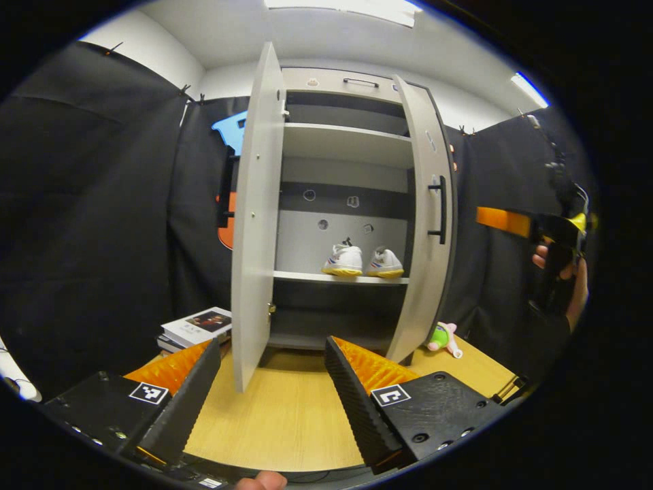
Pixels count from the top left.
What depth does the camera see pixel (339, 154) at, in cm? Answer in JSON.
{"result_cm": 69.4}
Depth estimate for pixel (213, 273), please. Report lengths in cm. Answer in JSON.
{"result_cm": 89.9}
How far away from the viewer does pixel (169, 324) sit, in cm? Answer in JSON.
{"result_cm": 49.4}
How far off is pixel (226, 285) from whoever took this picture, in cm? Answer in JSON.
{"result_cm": 91.4}
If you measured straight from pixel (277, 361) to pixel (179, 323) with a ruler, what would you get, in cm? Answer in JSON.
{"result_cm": 34.4}
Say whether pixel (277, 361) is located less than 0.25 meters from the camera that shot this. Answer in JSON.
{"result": false}
